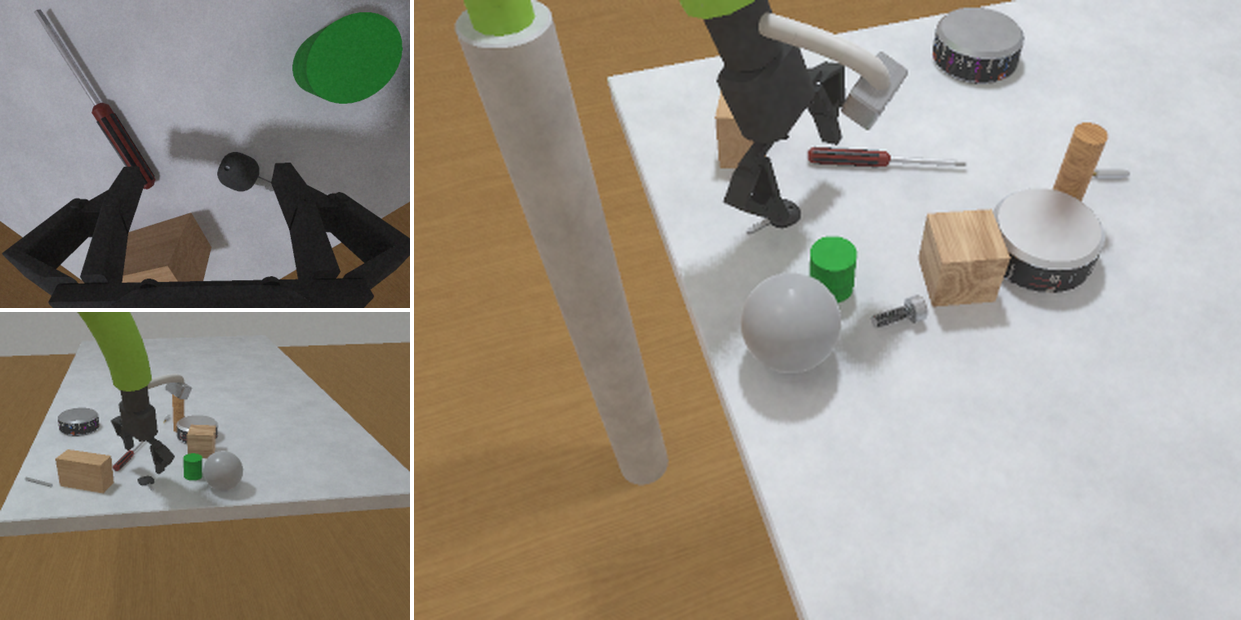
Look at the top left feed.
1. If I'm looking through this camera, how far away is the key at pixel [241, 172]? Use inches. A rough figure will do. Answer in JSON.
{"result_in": 6}
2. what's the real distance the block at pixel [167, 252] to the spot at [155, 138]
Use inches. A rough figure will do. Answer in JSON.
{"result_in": 3}
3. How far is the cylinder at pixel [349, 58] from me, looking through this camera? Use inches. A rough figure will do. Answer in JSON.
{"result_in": 3}
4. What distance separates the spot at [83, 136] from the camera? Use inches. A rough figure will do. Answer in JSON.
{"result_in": 7}
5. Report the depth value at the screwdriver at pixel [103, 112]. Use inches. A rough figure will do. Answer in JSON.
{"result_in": 6}
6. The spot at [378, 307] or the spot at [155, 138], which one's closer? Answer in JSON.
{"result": "spot at [155, 138]"}
